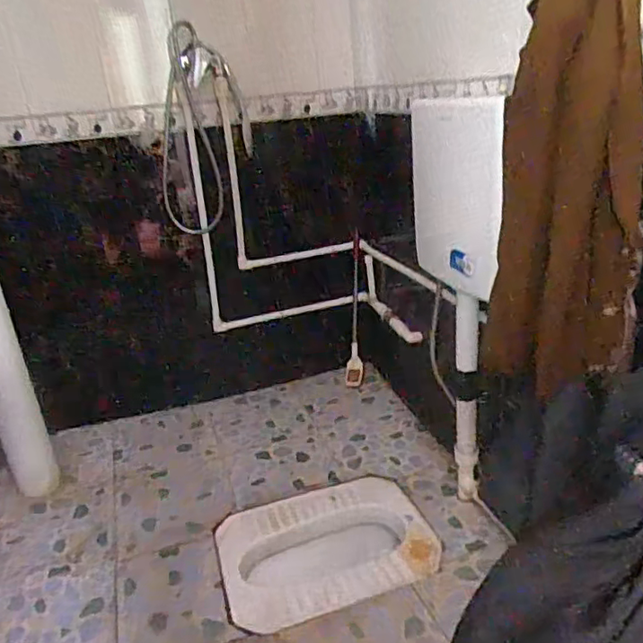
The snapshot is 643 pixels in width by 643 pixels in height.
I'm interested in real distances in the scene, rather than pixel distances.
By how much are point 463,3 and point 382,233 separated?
643 millimetres

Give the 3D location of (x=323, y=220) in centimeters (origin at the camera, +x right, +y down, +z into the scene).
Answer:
(0.7, -30.1, 169.8)

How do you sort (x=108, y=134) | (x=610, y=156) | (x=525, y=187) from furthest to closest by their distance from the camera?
1. (x=108, y=134)
2. (x=525, y=187)
3. (x=610, y=156)

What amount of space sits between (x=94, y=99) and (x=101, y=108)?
0.023 meters

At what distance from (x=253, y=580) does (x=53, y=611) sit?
0.393 meters

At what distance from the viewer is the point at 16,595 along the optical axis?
1.124 m

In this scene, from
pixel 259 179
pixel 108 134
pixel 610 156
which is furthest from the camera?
pixel 259 179

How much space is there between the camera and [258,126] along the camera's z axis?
151.8 centimetres

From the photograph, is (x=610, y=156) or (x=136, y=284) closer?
(x=610, y=156)

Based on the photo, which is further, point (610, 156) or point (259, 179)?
point (259, 179)

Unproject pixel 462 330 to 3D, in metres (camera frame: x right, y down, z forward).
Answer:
(0.302, 0.018, 1.216)

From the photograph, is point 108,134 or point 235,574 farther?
point 108,134

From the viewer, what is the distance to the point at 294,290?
176.3cm

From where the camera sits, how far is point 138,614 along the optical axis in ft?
3.675

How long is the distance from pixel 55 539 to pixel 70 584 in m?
0.133

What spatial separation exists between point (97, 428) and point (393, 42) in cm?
131.0

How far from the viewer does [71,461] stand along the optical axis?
4.785 feet

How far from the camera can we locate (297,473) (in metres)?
1.530

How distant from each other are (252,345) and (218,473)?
0.447 metres

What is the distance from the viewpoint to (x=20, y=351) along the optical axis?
1336 millimetres

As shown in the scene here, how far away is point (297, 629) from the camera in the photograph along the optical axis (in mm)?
1082

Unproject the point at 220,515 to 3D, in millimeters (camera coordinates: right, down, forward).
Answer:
(-244, 468, 1378)

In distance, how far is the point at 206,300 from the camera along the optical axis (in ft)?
5.599
